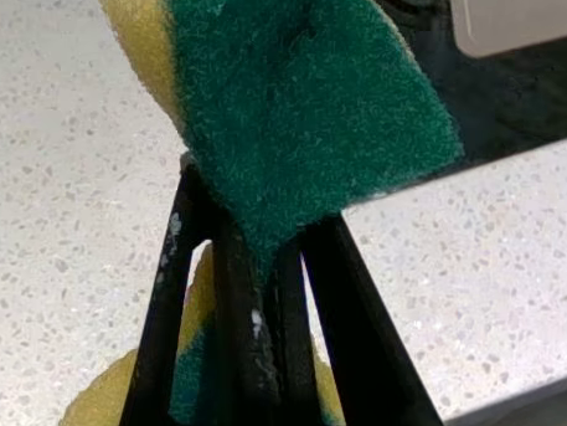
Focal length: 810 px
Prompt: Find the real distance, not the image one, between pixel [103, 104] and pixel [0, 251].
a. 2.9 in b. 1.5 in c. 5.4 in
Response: a

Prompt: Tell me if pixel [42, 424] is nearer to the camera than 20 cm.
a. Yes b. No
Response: b

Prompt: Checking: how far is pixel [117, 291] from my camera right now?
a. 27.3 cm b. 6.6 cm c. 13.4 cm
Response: a

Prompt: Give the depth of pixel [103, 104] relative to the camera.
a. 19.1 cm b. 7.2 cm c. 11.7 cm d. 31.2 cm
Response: d

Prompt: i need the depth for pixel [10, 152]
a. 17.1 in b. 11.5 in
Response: b

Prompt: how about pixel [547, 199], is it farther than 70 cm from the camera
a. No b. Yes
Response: a

